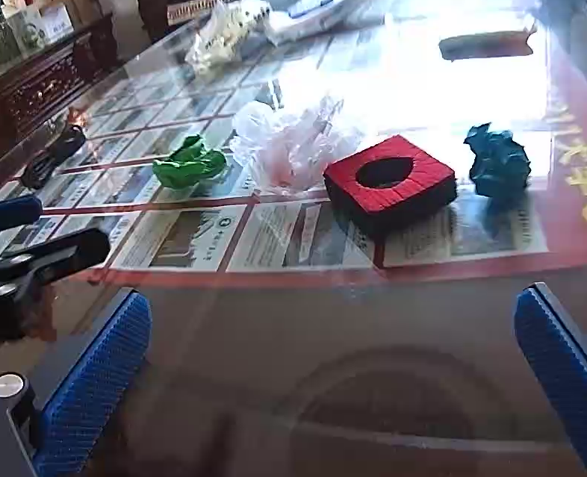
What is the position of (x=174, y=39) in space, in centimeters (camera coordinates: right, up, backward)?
(-27.8, 44.0, -94.3)

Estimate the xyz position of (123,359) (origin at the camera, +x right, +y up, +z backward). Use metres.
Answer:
(-0.042, -0.031, -0.106)

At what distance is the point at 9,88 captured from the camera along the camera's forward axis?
1.490m

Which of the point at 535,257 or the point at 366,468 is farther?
the point at 535,257

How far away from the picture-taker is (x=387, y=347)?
22.1cm

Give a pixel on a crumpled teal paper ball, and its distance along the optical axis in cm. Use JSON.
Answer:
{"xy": [498, 163], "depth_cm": 25.4}

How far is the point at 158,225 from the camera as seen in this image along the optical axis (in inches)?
14.36

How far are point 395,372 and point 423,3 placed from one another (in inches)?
26.42

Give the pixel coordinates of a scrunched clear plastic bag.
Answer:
(291,142)

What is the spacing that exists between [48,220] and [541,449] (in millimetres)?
450

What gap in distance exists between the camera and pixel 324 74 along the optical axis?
0.519m

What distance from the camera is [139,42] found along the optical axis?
215.7 centimetres

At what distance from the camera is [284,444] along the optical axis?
0.197 meters

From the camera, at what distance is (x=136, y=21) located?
215.5cm

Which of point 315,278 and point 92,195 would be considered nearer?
point 315,278

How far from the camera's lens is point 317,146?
27.9cm

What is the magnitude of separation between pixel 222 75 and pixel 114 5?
2.120m

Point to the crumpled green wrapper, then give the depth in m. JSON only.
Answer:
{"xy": [188, 165], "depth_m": 0.364}

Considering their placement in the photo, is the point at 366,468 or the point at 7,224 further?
the point at 7,224

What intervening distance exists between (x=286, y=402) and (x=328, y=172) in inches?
6.10
